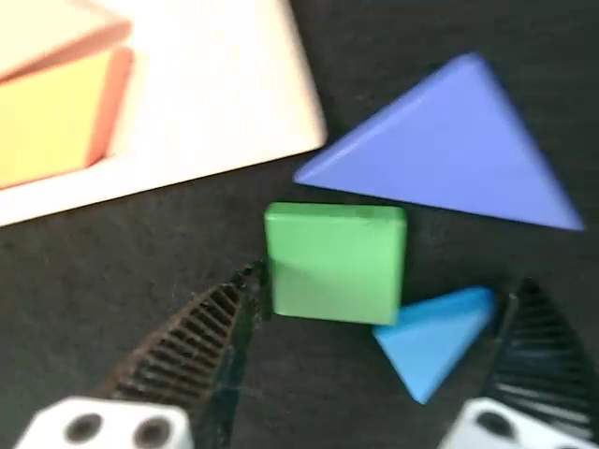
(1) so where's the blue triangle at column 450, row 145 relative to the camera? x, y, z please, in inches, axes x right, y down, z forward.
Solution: [1.5, -0.7, 4.1]
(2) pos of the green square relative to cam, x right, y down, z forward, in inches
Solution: [0.5, 0.4, 4.8]
